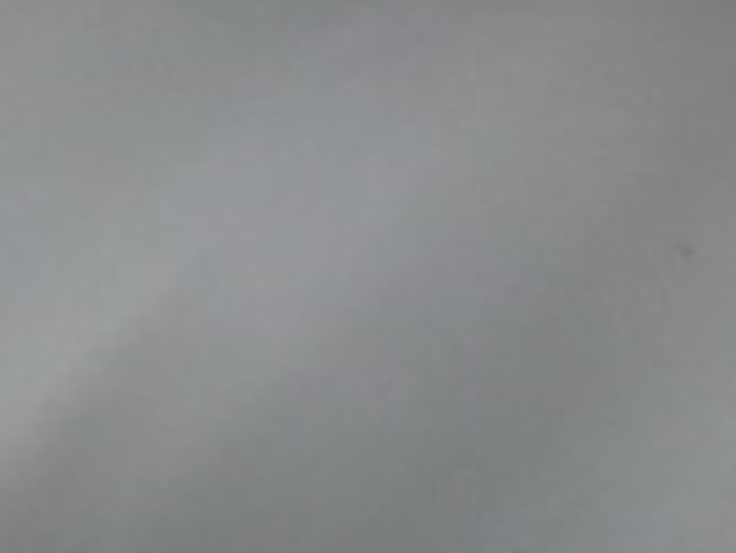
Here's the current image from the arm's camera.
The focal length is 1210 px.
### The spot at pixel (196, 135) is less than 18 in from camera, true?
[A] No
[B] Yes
[B] Yes

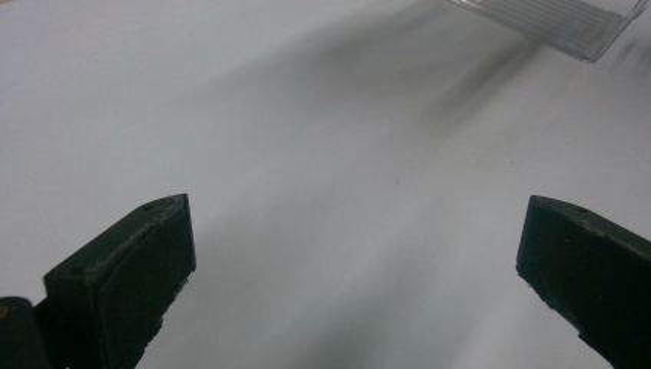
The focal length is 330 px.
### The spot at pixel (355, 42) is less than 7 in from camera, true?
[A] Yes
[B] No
[B] No

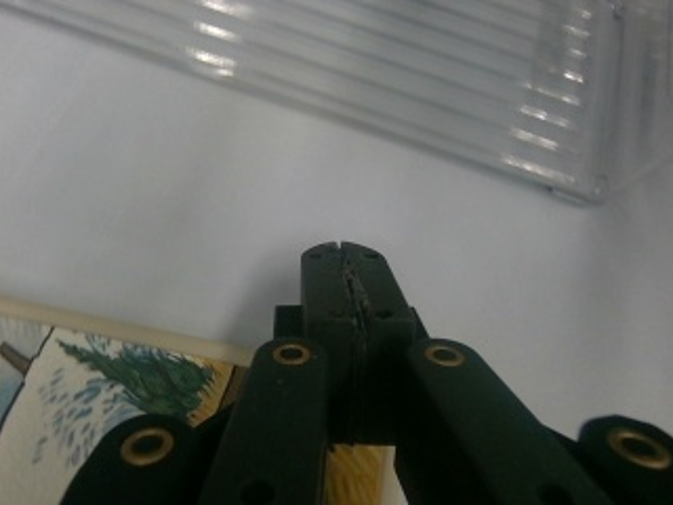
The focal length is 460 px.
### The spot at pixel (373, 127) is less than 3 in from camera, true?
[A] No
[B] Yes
[A] No

